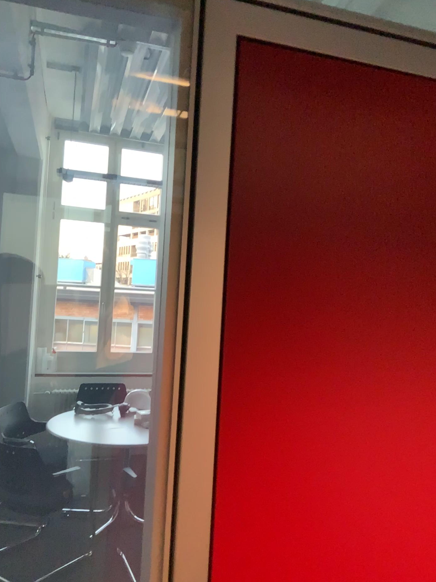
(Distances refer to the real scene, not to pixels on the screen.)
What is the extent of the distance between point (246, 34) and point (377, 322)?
48cm

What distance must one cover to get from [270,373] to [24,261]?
4.63 m

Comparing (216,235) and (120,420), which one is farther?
(120,420)

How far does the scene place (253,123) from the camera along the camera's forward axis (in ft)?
2.38

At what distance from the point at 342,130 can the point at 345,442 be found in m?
0.48

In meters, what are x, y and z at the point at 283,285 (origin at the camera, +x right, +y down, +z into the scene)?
(0.10, -0.01, 0.74)

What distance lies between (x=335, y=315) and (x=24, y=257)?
4.64 m

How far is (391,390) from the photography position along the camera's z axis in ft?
2.60

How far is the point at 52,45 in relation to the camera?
3433 millimetres

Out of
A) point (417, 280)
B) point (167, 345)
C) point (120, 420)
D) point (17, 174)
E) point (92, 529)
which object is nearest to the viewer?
point (167, 345)

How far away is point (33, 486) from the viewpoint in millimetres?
3135

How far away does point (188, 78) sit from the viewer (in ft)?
2.30

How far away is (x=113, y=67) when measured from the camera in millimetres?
3756

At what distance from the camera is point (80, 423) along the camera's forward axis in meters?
3.75

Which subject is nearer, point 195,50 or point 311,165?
point 195,50

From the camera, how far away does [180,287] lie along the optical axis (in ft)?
2.28

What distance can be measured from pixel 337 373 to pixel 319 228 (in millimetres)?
225

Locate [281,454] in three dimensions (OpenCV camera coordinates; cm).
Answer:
(9, 24, 74)

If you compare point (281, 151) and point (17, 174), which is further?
point (17, 174)

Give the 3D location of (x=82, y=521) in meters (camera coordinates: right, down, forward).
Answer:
(-0.99, 1.69, 3.67)

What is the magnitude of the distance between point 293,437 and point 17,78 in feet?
10.1

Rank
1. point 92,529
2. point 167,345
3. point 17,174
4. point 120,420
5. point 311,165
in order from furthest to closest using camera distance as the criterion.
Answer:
point 17,174, point 120,420, point 92,529, point 311,165, point 167,345

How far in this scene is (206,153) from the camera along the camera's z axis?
70 cm
